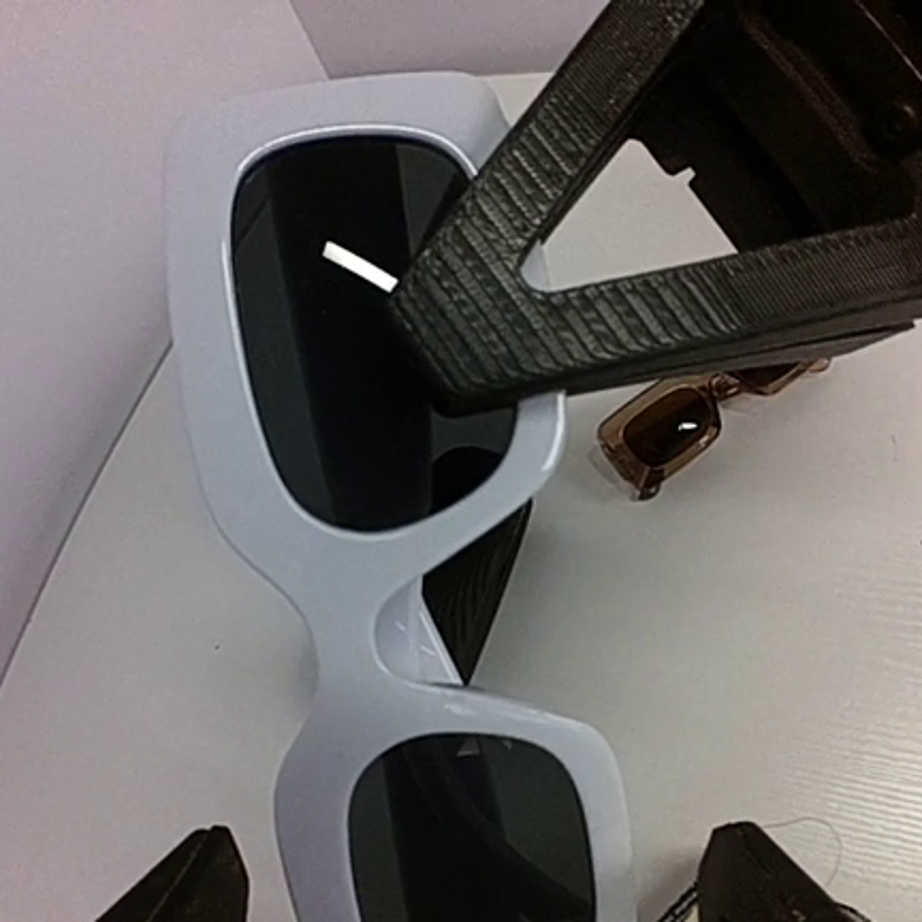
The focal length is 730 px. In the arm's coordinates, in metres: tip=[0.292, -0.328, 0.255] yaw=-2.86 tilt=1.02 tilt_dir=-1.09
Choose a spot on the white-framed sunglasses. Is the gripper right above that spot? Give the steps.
White-framed sunglasses: at (342, 622)
Going straight down, the gripper lands at: (469, 875)
Gap right in the picture ≈ -0.004 m
Gap up in the picture ≈ 0.026 m
Picture right, in the arm's axes = (cos(yaw), sin(yaw)) = (cos(-2.86), sin(-2.86)) = (-0.961, -0.278)
Picture up, in the arm's axes = (-sin(yaw), cos(yaw)) = (0.278, -0.961)
Move = gap right * picture right + gap up * picture up = -0.004 * (-0.961, -0.278) + 0.026 * (0.278, -0.961) = (0.011, -0.024) m
Goal = tip + move = (0.292, -0.328) + (0.011, -0.024) = (0.303, -0.352) m
Length of the move = sqrt(0.011^2 + (-0.024)^2) = 0.026 m
Lined up (within 0.02 m)? 0.026 >= 0.02, so no
